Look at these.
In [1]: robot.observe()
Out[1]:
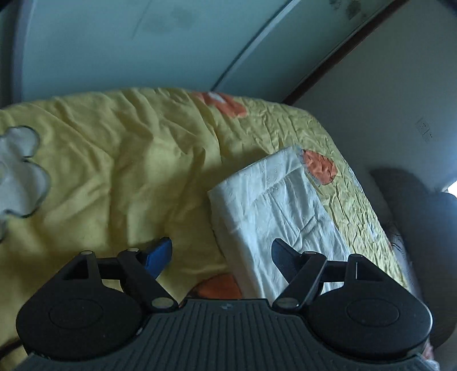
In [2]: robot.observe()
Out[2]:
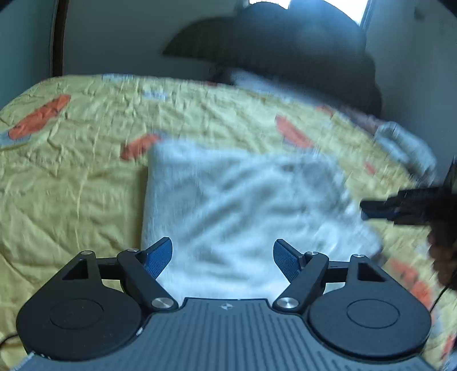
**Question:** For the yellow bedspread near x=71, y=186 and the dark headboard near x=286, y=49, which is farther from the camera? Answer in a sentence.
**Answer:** The dark headboard is more distant.

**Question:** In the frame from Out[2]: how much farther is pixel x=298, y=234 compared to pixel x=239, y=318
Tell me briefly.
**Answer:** Just about 6.6 inches.

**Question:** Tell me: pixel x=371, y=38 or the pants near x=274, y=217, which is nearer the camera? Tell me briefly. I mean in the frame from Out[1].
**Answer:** Going with the pants near x=274, y=217.

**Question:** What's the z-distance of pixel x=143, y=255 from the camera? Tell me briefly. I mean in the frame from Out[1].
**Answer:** Around 3.9 inches.

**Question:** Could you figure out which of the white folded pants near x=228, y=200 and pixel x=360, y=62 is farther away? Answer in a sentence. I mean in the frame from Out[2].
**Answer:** Pixel x=360, y=62 is more distant.

